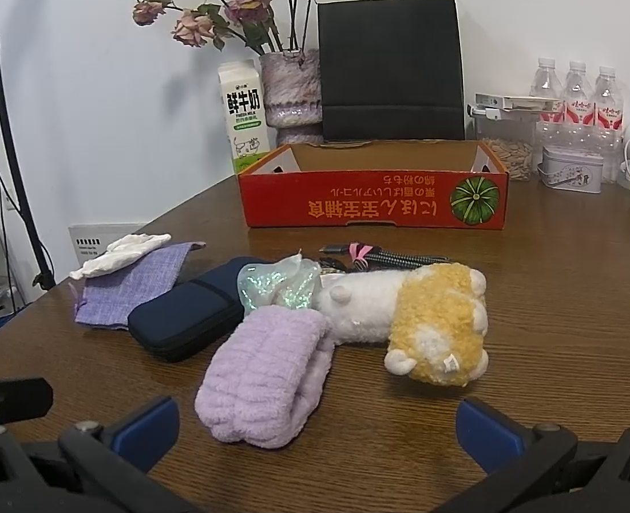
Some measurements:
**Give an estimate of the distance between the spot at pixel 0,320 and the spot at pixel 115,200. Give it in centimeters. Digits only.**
84.5

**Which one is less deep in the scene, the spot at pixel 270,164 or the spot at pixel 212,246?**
spot at pixel 212,246

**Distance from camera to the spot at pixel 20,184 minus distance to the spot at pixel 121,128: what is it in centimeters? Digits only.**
-29.3

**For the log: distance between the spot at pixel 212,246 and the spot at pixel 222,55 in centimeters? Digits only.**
59.6

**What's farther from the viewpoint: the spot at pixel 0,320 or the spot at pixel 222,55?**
spot at pixel 0,320

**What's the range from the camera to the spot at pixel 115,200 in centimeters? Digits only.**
117.9

